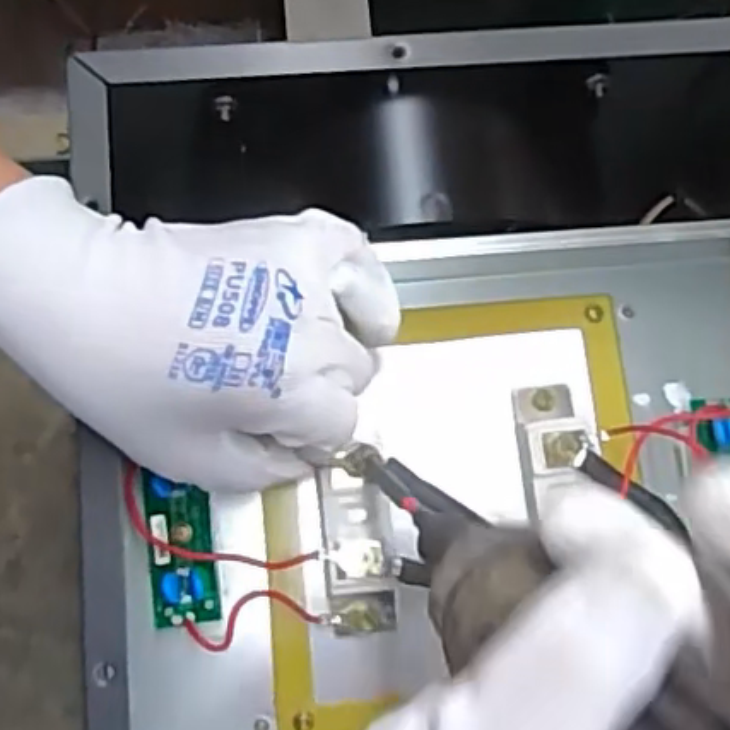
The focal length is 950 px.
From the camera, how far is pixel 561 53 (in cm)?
38.0

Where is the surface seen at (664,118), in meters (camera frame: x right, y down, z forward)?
(0.145, -0.121, 0.465)

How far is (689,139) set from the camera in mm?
492

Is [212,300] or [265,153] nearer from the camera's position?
[212,300]

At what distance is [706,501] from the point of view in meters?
0.20

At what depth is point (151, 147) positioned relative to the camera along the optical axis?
1.278 ft

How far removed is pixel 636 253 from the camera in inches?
16.61

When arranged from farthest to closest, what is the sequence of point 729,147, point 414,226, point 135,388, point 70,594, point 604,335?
1. point 70,594
2. point 729,147
3. point 604,335
4. point 414,226
5. point 135,388

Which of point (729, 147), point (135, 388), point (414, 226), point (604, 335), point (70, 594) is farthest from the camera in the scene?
point (70, 594)

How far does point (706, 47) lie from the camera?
38.7 cm

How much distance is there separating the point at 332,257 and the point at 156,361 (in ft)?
0.25

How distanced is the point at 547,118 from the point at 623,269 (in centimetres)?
7.9

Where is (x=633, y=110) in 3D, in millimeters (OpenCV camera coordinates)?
(125, -121, 446)

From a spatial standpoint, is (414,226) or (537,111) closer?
(414,226)

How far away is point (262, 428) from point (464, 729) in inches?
5.73

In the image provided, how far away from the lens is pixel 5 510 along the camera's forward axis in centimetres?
58.2

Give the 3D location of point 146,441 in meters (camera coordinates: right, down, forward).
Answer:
(-0.073, 0.025, 0.314)

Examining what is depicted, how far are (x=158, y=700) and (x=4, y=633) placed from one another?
234 mm

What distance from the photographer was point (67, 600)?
1.881ft

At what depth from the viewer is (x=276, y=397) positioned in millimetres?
294

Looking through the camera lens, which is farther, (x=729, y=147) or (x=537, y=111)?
(x=729, y=147)

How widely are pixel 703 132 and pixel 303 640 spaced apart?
1.053 ft

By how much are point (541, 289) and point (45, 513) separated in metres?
0.34
